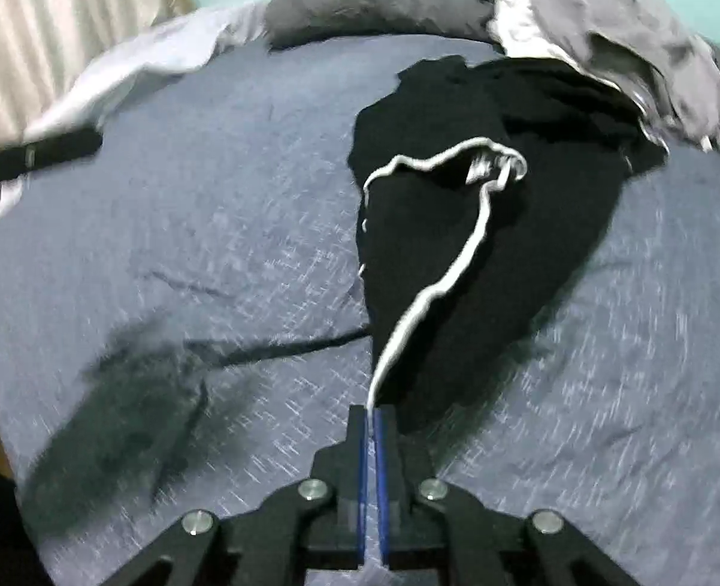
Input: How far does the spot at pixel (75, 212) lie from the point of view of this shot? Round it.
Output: roughly 0.46 m
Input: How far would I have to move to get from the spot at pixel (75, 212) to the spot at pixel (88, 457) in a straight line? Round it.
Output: roughly 0.45 m
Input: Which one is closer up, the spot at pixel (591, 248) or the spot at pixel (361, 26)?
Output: the spot at pixel (591, 248)
